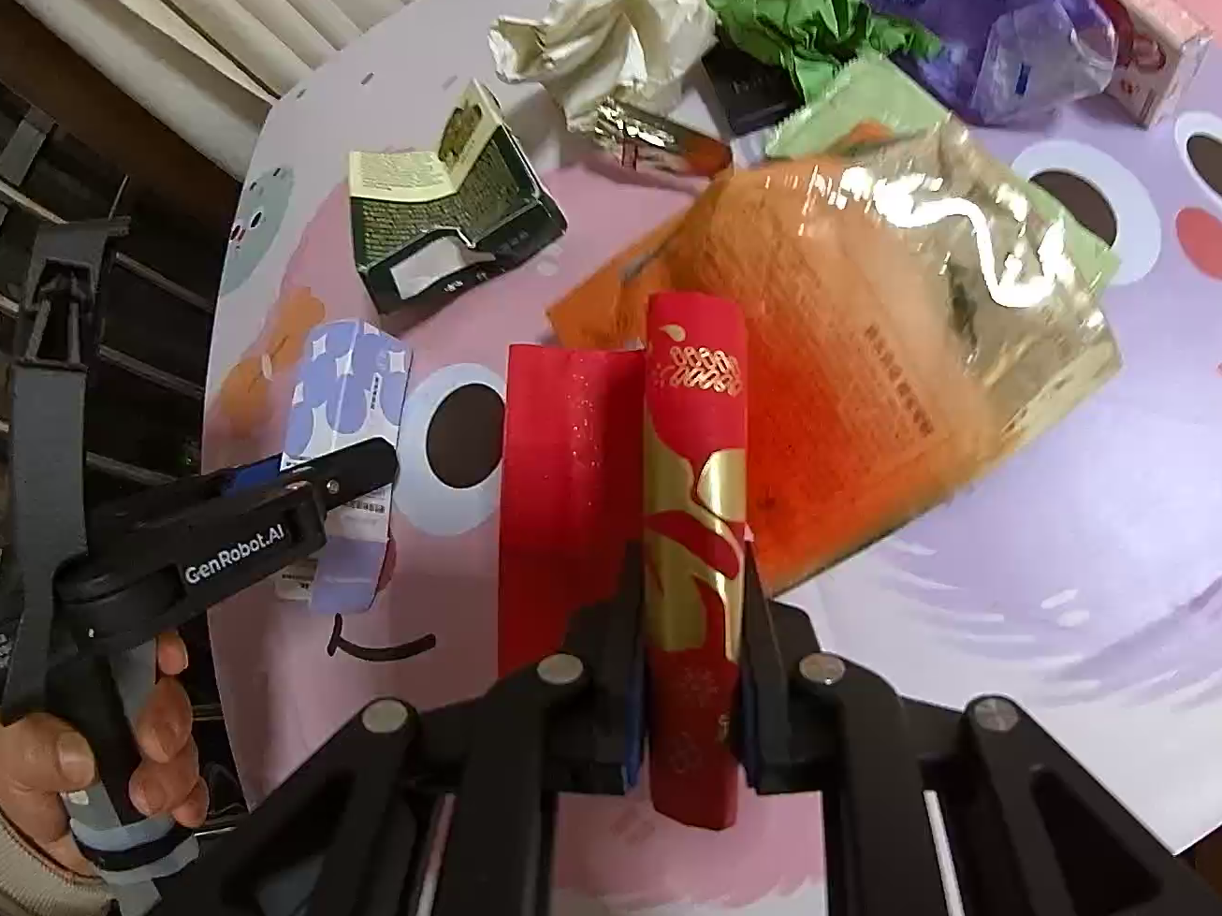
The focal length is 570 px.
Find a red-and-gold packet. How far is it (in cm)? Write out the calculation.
Pixel: (693, 512)
Edge pixels: (643, 560), (745, 560)
Size in the image = 745 - 643 = 102 px
Real size: about 1.6 cm
Depth = focal length * real size / size in the image = 570 * 1.6 / 102 = 8.9 cm
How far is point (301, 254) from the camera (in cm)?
28.3
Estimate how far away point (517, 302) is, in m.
0.219
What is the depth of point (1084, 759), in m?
0.120
